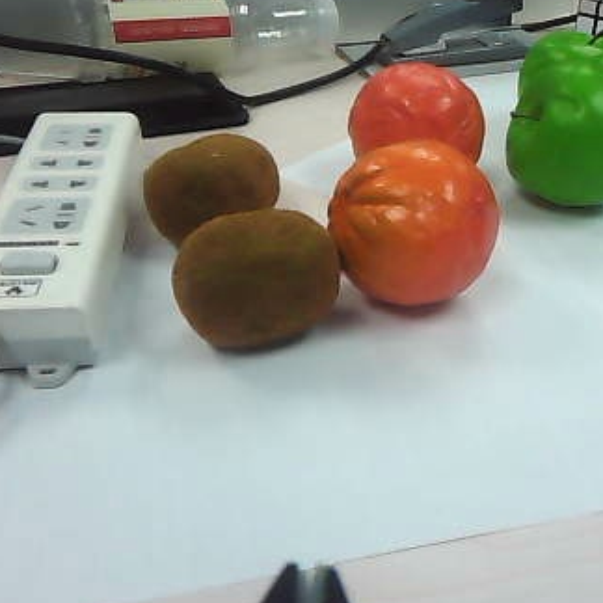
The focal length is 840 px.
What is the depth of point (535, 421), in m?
0.34
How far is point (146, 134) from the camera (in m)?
0.55
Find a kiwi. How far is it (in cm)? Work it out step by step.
Position in the image: (213, 175)
Endpoints: (148, 207), (272, 156)
Apparent span = √((272 − 148)² + (207 − 156)²) = 134 px
Physical span ≈ 6.7 cm
Distance from the camera = focal length × physical span ÷ apparent span = 840 × 6.7 ÷ 134 = 42.0 cm
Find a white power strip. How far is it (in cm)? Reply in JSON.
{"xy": [26, 300], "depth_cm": 33.0}
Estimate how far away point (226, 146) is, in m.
0.42
